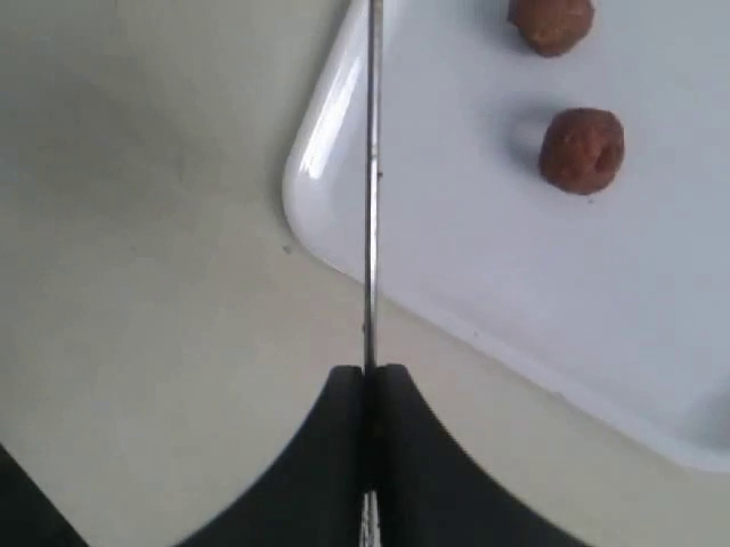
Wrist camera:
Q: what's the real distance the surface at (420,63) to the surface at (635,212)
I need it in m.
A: 0.096 metres
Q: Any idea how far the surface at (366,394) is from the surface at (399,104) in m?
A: 0.145 metres
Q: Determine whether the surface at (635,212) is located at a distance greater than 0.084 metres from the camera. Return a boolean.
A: true
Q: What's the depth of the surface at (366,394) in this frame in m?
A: 0.104 metres
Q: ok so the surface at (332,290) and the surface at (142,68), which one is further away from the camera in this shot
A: the surface at (142,68)
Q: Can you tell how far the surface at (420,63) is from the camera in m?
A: 0.218 metres
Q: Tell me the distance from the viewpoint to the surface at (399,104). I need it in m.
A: 0.221 metres
